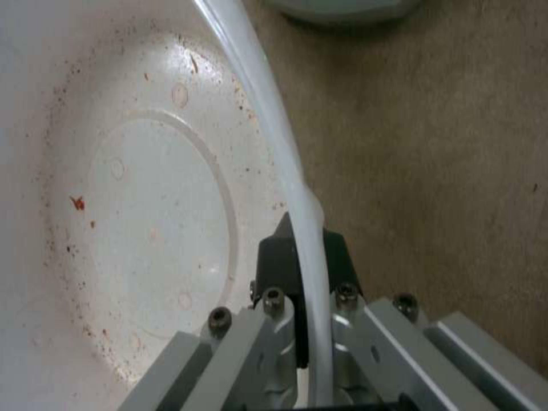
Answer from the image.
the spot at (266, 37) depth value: 76.0 centimetres.
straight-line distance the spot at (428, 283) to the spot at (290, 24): 61.5 centimetres.
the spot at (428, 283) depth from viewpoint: 69.8 centimetres.
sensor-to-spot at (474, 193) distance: 63.7 centimetres.
